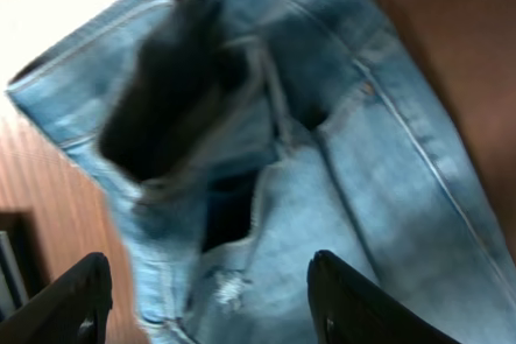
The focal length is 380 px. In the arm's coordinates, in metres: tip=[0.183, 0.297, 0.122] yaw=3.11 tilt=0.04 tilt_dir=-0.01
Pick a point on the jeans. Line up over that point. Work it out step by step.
Jeans: at (317, 170)
Spot straight below the gripper: (219, 92)
Gap right in the image ≈ 0.058 m
Gap up in the image ≈ -0.041 m
Image right, in the arm's axes = (cos(yaw), sin(yaw)) = (cos(3.11), sin(3.11)) = (-1.000, 0.032)
Image up, in the arm's axes = (-sin(yaw), cos(yaw)) = (-0.032, -1.000)
Move = gap right · image right + gap up · image up = 0.058 · (-1.000, 0.032) + (-0.041) · (-0.032, -1.000) = (-0.057, 0.043) m
New position = tip + move = (0.183, 0.297) + (-0.057, 0.043) = (0.126, 0.340) m
Length of the move = √((-0.057)² + 0.043²) = 0.071 m
Already lined up (within 0.02 m)? 0.071 ≥ 0.02, so no
